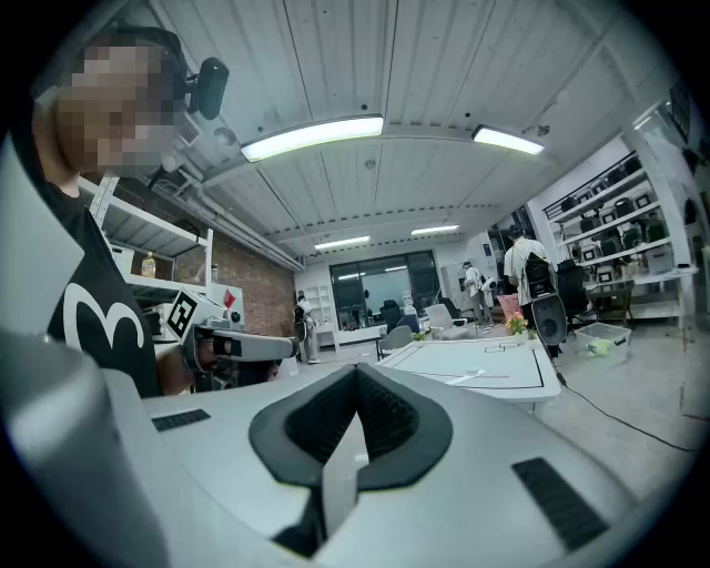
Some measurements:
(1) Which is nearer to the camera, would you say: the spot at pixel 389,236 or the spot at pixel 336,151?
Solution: The spot at pixel 336,151, it seems.
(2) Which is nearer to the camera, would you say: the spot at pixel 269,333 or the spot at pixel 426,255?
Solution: The spot at pixel 269,333, it seems.
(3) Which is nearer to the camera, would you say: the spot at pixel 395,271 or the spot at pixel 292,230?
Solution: The spot at pixel 292,230, it seems.
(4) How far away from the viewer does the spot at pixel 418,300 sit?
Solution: It's about 4.84m away.
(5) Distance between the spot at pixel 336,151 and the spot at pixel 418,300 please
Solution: I'd say 4.31m.
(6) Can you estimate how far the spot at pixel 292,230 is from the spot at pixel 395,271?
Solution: Approximately 3.10m.
